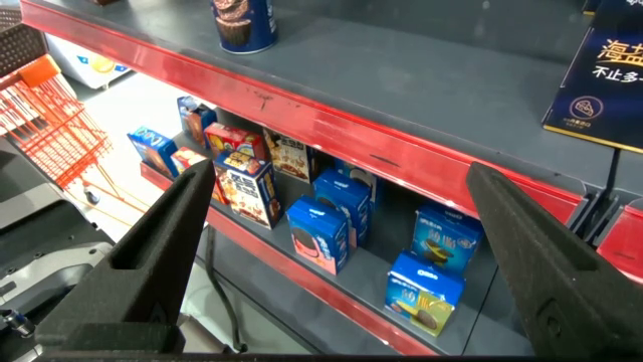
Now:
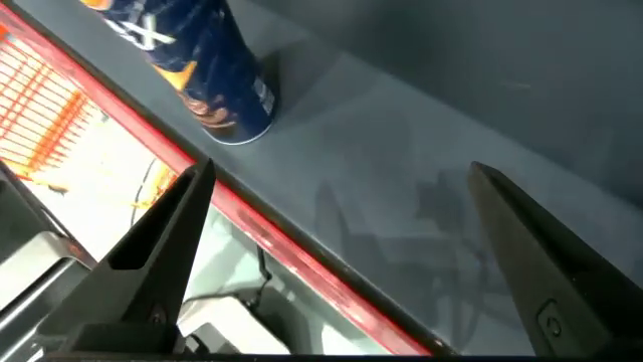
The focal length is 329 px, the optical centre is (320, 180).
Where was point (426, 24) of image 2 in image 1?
[377, 1]
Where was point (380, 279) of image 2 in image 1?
[356, 101]
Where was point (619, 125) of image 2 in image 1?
[508, 28]
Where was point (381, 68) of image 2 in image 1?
[348, 20]
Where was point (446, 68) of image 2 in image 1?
[392, 16]
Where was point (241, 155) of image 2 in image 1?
[248, 60]
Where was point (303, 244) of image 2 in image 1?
[296, 93]
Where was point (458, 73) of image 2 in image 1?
[401, 17]
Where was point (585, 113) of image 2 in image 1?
[485, 25]
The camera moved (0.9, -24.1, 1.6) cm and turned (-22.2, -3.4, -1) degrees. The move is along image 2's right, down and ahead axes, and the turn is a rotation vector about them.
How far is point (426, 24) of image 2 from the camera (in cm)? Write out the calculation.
Same point in image 1: (377, 1)
Lens distortion: small
Without the rotation = (377, 1) rotated by (22.2, 3.4, 1) degrees = (430, -226)
Shift in y = -226 - 24 = -250 px
Pixels from centre = -226 - 180 = -406 px
Depth = (focal length × move down - pixels from centre × move ahead) / shift = (329 × (-24.1) - (-406) × 1.6) / (-250) = (-7928.9 - (-649.6)) / (-250) = -7279.3 / (-250) = 29.1 cm
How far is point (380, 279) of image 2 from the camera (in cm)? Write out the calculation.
Same point in image 1: (356, 101)
Lens distortion: small
Without the rotation = (356, 101) rotated by (22.2, 3.4, 1) degrees = (388, -57)
Shift in y = -57 - 279 = -336 px
Pixels from centre = -57 - 180 = -237 px
Depth = (focal length × move down - pixels from centre × move ahead) / shift = (329 × (-24.1) - (-237) × 1.6) / (-336) = (-7928.9 - (-379.2)) / (-336) = -7549.7 / (-336) = 22.5 cm
